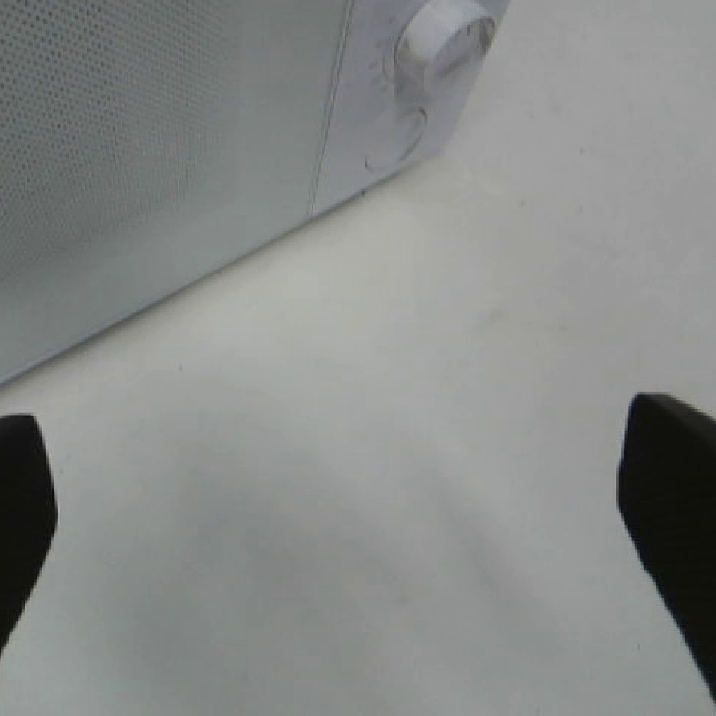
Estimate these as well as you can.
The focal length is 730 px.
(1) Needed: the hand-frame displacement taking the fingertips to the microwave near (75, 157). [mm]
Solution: 73 left; 43 up; 112 forward
